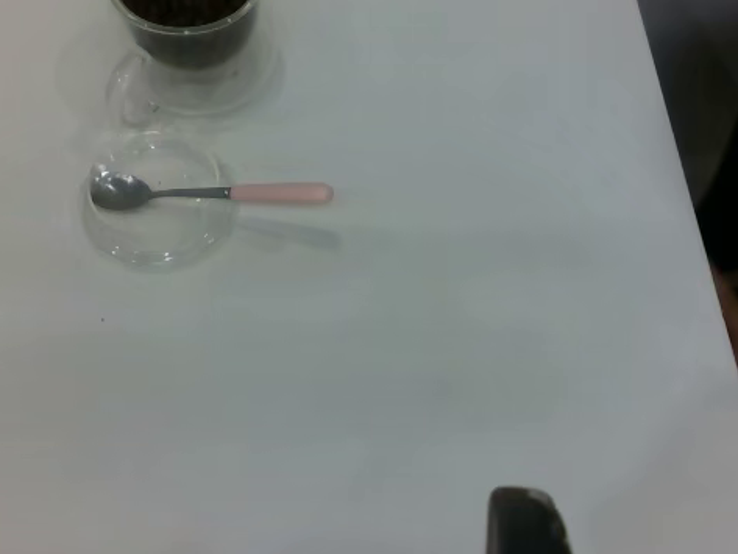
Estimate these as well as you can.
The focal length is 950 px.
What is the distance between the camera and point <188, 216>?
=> 53.4 centimeters.
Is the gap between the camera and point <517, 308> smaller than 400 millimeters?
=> No
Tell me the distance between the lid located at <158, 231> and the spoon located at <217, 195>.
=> Best guess: 4.0 centimeters.
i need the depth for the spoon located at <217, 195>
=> 54.0 centimeters or so.
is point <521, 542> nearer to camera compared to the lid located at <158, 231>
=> Yes
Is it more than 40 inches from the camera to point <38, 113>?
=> No
